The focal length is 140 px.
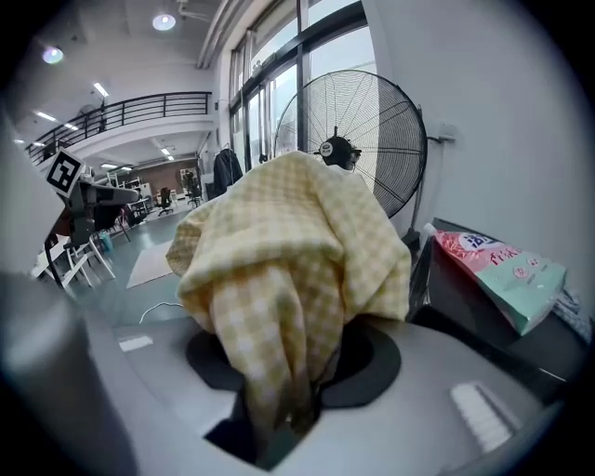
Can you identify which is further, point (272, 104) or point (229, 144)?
point (229, 144)

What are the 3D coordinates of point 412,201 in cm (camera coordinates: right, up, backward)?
(63.9, 17.8, -61.7)

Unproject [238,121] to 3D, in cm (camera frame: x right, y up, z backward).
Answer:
(-120.2, 250.2, -252.0)

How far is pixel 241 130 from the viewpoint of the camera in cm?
251.3

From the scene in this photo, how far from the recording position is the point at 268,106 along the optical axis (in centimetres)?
164.5

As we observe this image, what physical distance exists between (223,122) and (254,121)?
138.2 cm

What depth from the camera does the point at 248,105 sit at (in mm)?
2054

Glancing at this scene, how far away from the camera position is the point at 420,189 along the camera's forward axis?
0.572m

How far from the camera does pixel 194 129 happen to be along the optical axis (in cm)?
296.5

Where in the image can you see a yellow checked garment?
[288, 242]

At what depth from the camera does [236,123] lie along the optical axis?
260.9 cm

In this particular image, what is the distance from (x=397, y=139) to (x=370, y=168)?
0.229 meters

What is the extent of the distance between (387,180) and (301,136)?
112.2 centimetres

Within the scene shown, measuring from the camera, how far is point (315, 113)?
1102 millimetres

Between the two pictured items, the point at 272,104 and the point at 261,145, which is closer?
the point at 272,104

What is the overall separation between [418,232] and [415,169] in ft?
1.123

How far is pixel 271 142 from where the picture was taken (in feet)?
6.106
